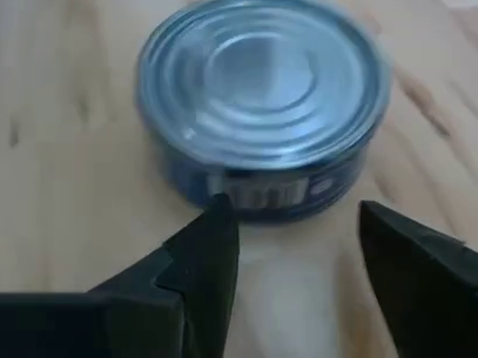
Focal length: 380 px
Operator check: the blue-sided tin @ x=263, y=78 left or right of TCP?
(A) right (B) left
B
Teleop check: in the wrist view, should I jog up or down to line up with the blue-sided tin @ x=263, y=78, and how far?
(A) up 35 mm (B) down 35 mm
A
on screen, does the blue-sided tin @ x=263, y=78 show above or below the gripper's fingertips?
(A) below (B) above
B
